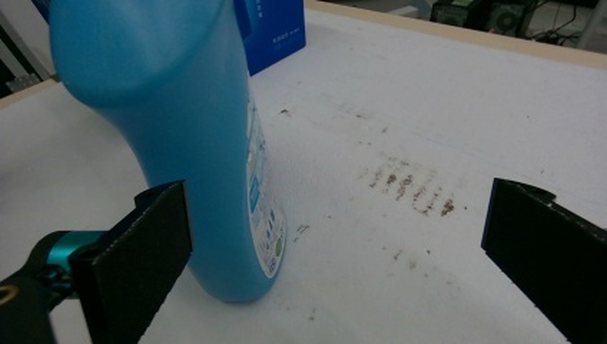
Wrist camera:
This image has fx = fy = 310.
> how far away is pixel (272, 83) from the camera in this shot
36.0cm
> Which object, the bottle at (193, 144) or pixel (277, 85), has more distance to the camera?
pixel (277, 85)
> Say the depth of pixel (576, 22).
137.8cm
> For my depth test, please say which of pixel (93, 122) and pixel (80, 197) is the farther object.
pixel (93, 122)
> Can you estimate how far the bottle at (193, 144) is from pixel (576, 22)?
190.0cm
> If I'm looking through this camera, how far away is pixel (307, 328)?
17.0cm
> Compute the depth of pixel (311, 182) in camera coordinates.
24.6cm
